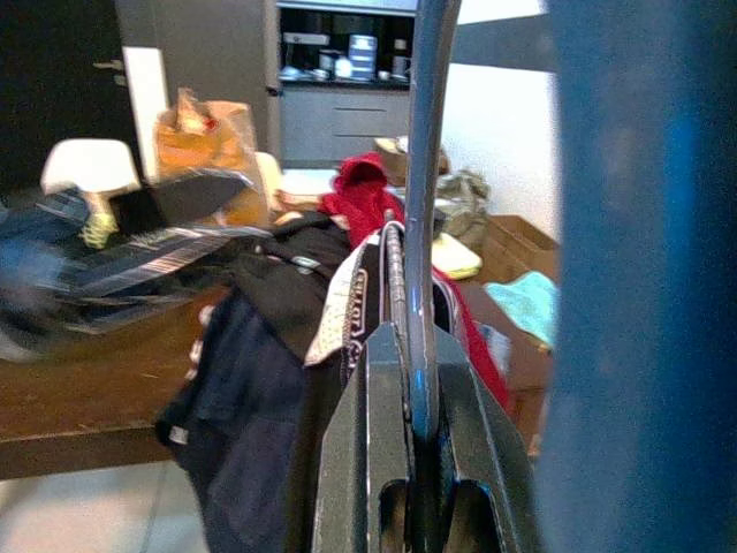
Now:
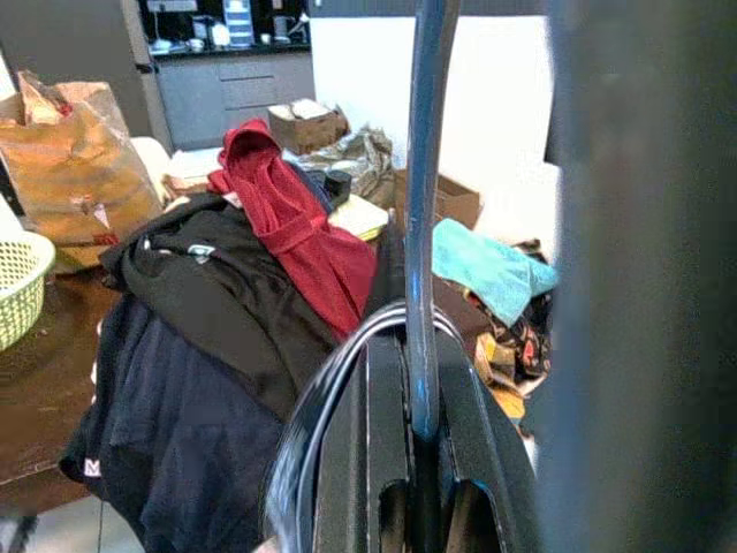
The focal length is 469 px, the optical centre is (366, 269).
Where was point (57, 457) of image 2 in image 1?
[152, 419]
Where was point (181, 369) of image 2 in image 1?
[269, 364]
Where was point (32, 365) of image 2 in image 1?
[143, 336]
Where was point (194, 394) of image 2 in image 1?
[275, 388]
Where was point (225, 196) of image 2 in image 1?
[332, 217]
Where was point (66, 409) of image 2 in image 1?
[164, 379]
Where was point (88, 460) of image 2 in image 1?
[176, 427]
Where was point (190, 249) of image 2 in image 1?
[294, 259]
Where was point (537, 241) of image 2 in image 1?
hidden
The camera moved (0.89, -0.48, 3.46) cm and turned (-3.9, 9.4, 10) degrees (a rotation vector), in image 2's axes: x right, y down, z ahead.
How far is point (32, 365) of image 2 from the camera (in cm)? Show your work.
Same point in image 1: (143, 336)
Lens distortion: small
Without the rotation = (143, 336) rotated by (3.9, -9.4, -10) degrees = (57, 357)
Parallax in x = 57 - 32 = 25 px
Pixels from centre = 57 - 366 = -309 px
Depth = (focal length · move right - pixels from centre · move ahead) / parallax = (469 · 0.89 - (-309) · 3.46) / 25 = (417.41 - (-1069.14)) / 25 = 1486.55 / 25 = 59.5 cm
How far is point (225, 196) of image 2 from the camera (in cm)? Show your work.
Same point in image 1: (332, 217)
Lens distortion: small
Without the rotation = (332, 217) rotated by (3.9, -9.4, -10) degrees = (241, 196)
Parallax in x = 241 - 225 = 16 px
Pixels from centre = 241 - 366 = -125 px
Depth = (focal length · move right - pixels from centre · move ahead) / parallax = (469 · 0.89 - (-125) · 3.46) / 16 = (417.41 - (-432.5)) / 16 = 849.91 / 16 = 53.1 cm
